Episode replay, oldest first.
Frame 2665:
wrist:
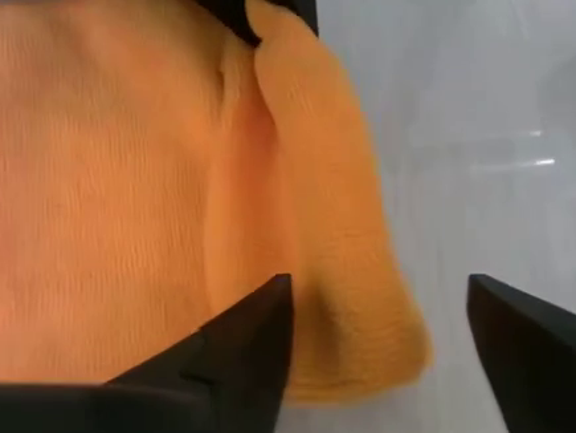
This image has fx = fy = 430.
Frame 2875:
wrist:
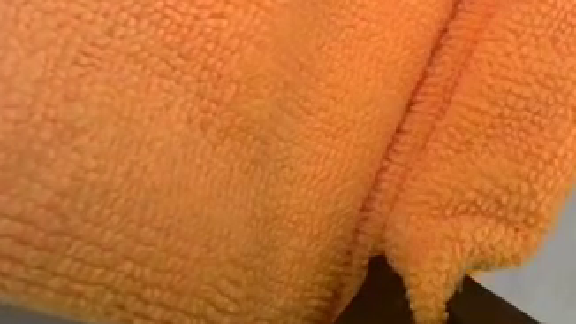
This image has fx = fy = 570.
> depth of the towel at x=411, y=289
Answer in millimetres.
90 mm
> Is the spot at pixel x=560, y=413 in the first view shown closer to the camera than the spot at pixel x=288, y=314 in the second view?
yes
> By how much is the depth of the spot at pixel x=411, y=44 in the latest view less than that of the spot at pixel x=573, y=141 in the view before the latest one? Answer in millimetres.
62 mm
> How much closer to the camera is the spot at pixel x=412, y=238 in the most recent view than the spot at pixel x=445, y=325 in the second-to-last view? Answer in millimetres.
44 mm
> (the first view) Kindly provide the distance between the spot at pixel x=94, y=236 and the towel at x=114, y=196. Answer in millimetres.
15 mm
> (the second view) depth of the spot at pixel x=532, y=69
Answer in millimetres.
100 mm
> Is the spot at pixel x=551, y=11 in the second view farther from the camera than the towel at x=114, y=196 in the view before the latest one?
no
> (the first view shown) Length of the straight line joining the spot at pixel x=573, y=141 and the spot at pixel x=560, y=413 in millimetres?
156 mm
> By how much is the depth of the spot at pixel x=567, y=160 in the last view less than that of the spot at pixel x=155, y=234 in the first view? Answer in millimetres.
52 mm
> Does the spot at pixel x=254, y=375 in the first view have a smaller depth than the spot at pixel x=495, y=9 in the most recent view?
yes
